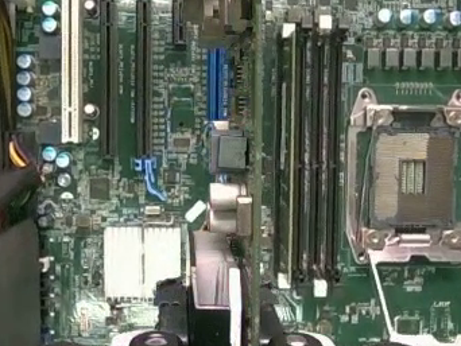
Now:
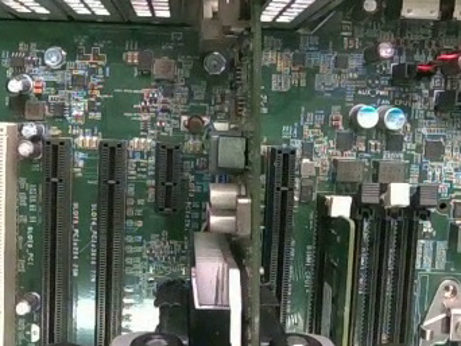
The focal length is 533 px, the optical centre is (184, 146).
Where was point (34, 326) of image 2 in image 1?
[95, 129]
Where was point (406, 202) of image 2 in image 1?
[330, 27]
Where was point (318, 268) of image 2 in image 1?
[279, 79]
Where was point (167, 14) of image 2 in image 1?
out of view
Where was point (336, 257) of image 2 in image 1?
[287, 62]
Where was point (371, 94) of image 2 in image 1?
out of view
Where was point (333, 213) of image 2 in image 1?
[284, 34]
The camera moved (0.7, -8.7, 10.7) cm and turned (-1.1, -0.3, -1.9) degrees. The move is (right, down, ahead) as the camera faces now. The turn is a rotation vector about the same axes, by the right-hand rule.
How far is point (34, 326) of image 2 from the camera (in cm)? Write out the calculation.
In image 1: (95, 129)
Lens distortion: small
With the camera's turn undone = (95, 129) rotated by (1.1, 0.3, 1.9) degrees = (99, 116)
Parallax in y = 116 - 326 = -210 px
Pixels from centre = 116 - 146 = -30 px
Depth = (focal length * move down - pixels from centre * move ahead) / parallax = (533 * (-8.7) - (-30) * 10.7) / (-210) = (-4637.1 - (-321)) / (-210) = -4316.1 / (-210) = 20.6 cm
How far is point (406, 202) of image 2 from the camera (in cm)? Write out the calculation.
In image 1: (330, 27)
Lens distortion: small
With the camera's turn undone = (330, 27) rotated by (1.1, 0.3, 1.9) degrees = (338, 21)
Parallax in y = 21 - 202 = -181 px
Pixels from centre = 21 - 146 = -125 px
Depth = (focal length * move down - pixels from centre * move ahead) / parallax = (533 * (-8.7) - (-125) * 10.7) / (-181) = (-4637.1 - (-1337.5)) / (-181) = -3299.6 / (-181) = 18.2 cm
